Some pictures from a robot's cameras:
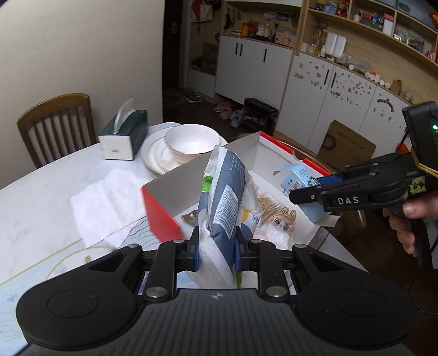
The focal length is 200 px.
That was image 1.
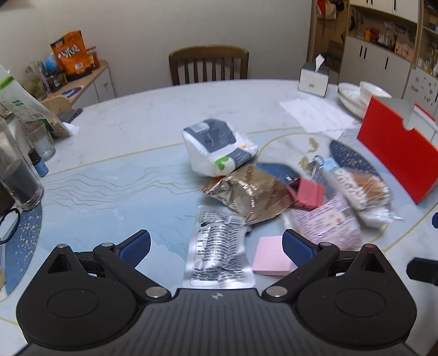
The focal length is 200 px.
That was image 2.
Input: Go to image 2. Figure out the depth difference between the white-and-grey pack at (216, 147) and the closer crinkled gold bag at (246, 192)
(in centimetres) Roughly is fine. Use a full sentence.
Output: From the viewpoint, the white-and-grey pack at (216, 147) is farther than the crinkled gold bag at (246, 192) by approximately 5 centimetres.
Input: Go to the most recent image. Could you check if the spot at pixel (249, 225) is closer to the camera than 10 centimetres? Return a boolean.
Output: False
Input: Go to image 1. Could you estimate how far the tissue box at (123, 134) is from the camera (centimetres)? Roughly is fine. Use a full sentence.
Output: From the look of it, the tissue box at (123, 134) is 43 centimetres from the camera.
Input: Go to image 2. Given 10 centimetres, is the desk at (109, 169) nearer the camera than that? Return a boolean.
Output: False
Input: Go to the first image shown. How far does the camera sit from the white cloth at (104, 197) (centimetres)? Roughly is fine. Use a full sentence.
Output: Measured from the camera, the white cloth at (104, 197) is 38 centimetres away.
